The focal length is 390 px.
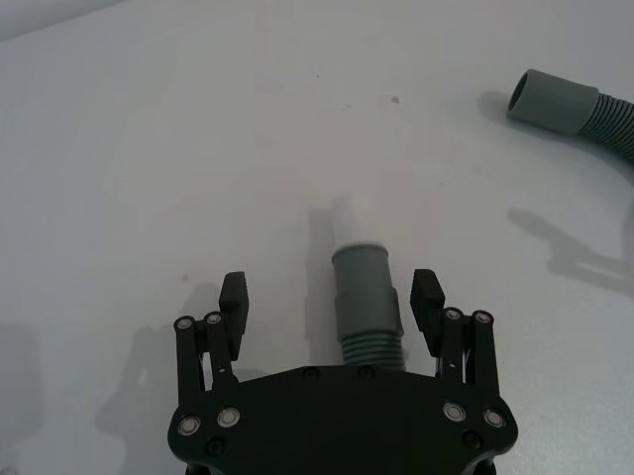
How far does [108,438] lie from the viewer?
0.504 ft

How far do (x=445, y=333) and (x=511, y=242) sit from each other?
0.097m

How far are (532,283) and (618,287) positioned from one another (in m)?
0.052

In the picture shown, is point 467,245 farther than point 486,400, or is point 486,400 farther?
point 467,245

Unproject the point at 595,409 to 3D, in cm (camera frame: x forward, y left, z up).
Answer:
(17.4, -12.6, -7.7)

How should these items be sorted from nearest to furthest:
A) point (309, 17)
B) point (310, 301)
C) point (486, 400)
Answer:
point (486, 400)
point (310, 301)
point (309, 17)

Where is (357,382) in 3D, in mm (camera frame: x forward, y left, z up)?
(108, -11, -40)

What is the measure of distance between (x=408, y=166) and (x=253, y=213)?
9.1 centimetres

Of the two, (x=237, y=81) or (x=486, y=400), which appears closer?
(x=486, y=400)

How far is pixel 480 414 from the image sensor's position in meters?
0.100

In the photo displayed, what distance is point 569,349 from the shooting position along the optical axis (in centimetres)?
18.5

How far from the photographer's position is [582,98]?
0.226 meters

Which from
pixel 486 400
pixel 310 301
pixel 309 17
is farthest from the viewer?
pixel 309 17

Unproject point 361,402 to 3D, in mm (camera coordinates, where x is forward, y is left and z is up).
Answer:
(102, -12, -43)

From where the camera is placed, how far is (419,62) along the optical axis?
262 millimetres

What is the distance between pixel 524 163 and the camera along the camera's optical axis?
0.237 m

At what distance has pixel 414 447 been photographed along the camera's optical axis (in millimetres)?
89

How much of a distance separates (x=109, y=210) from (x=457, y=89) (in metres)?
0.224

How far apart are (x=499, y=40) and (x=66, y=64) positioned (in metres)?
0.302

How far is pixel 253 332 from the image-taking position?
17.1 centimetres

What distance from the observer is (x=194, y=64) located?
242 millimetres

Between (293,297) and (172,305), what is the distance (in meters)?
0.056
